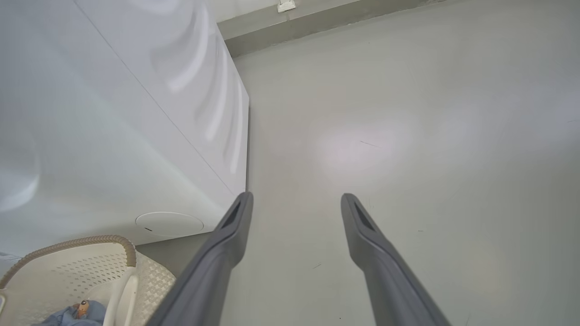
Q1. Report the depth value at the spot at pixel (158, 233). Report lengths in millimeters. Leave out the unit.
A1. 415

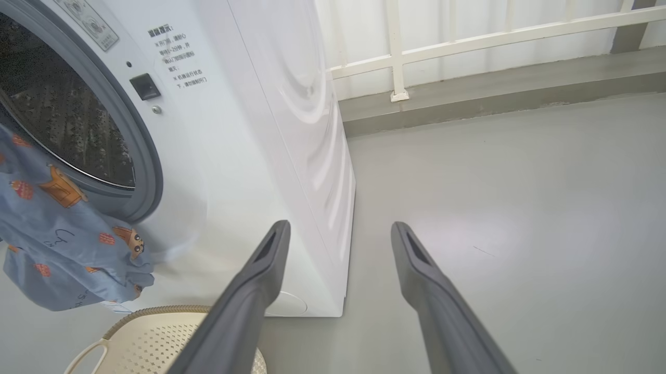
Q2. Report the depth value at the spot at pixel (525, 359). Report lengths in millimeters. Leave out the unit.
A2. 355

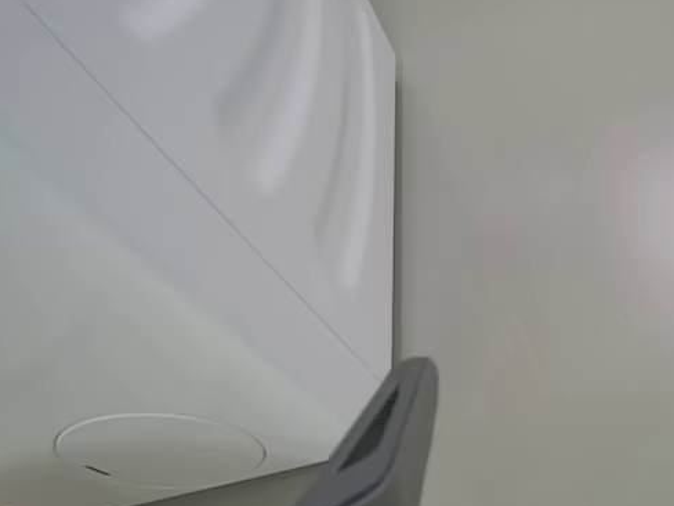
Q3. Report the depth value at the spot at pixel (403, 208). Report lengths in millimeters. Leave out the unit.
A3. 562

